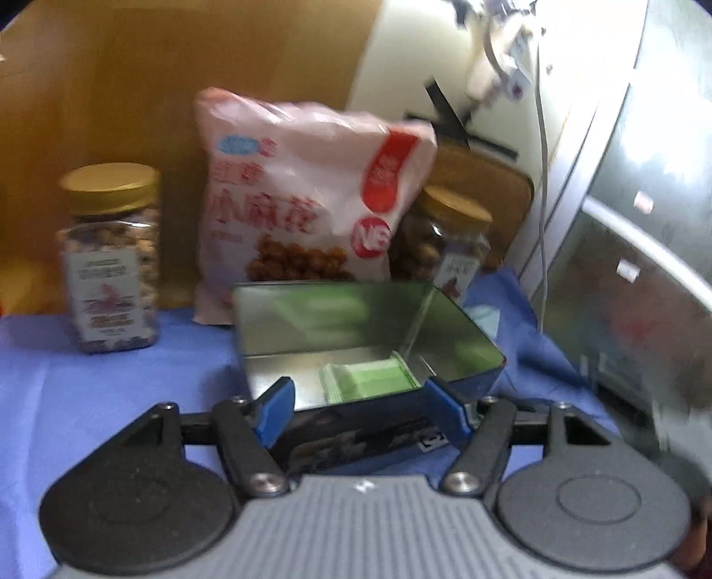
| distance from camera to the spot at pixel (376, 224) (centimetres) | 32 |
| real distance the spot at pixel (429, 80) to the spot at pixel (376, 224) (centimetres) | 20 |
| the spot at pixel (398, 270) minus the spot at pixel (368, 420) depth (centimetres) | 19 |
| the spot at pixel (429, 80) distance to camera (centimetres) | 33 |
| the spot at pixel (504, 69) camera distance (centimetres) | 28 |
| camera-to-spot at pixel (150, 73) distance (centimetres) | 20 |
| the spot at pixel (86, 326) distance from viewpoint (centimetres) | 22 |
